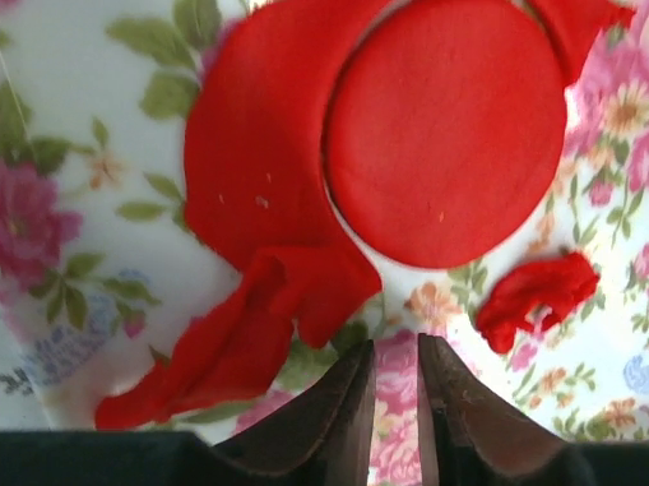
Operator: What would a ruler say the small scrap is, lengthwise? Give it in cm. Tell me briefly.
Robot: I make the small scrap about 3.8cm.
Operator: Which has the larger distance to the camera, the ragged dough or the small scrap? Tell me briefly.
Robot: The small scrap, by depth.
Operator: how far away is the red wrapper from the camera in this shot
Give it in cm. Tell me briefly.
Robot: Approximately 12.5cm.
